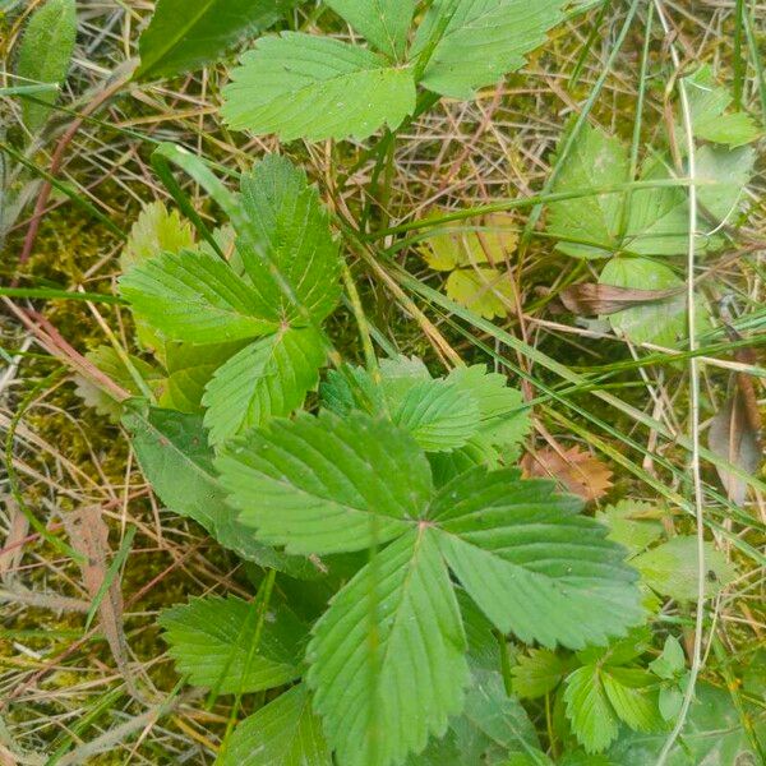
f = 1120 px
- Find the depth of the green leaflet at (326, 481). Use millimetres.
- Roughly 209 mm
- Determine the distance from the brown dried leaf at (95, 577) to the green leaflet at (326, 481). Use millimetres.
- Roughly 74 mm
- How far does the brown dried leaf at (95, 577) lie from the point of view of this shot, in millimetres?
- Roughly 253 mm
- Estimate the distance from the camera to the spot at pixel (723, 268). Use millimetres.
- Roughly 279 mm
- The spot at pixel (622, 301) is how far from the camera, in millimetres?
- Roughly 269 mm
